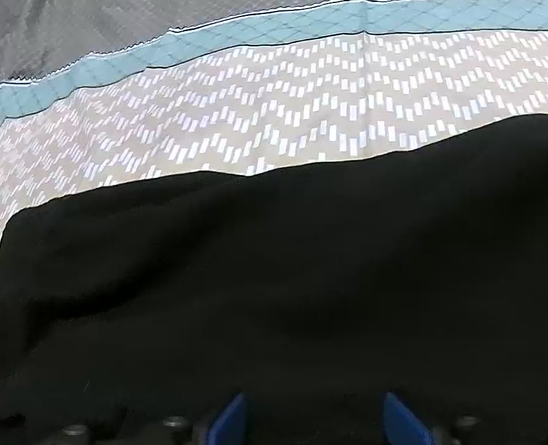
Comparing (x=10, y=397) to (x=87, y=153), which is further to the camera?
(x=87, y=153)

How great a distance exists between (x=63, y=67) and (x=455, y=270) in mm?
584

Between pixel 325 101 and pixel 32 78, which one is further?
pixel 32 78

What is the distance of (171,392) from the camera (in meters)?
0.16

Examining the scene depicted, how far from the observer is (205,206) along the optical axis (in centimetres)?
22.9

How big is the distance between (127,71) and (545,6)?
44.5 cm

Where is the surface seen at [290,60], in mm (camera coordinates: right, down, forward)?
(12, -145, 386)

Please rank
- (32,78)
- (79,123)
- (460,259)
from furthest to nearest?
(32,78), (79,123), (460,259)

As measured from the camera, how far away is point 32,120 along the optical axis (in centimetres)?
49.4

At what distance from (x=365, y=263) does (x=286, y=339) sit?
1.82 inches

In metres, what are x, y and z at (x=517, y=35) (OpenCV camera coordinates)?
(0.210, -0.177, 0.343)

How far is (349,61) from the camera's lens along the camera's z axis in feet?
1.19

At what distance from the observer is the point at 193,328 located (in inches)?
7.26

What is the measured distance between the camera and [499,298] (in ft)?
0.56

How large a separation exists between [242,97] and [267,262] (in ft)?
0.65

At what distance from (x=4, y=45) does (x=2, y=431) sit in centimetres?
65.7

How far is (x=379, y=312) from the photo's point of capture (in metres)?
0.18

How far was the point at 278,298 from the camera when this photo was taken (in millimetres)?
185

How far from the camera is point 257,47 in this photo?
1.369 feet

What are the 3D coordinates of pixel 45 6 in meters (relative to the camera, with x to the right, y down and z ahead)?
(-0.367, -0.356, 0.602)

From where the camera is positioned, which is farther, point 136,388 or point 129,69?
point 129,69

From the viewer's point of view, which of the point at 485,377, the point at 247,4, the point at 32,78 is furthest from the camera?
the point at 32,78

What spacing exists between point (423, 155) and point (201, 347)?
0.478 feet
